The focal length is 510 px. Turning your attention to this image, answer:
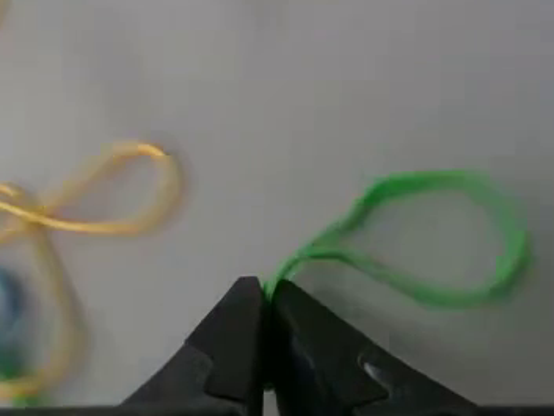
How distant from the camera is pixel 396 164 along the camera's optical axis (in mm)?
127

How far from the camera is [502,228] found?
0.380ft

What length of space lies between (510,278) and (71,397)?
10.7 centimetres

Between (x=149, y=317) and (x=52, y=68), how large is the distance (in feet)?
0.322

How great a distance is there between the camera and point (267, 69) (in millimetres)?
146

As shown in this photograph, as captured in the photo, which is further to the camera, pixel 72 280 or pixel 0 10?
pixel 0 10

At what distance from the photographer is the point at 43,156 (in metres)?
0.155

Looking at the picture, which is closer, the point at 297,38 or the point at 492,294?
the point at 492,294

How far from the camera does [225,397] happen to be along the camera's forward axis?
0.059 m

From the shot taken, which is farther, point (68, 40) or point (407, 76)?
point (68, 40)

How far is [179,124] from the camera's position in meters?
0.147

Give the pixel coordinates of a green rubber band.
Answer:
(426, 237)

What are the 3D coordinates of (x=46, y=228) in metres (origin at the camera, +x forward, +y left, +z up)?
(0.144, 0.069, -0.006)

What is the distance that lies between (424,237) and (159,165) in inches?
2.88

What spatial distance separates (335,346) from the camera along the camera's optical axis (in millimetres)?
75

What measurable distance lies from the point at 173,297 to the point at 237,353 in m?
0.060

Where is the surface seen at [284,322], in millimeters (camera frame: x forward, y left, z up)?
(86, -1, -19)

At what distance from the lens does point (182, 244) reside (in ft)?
0.433
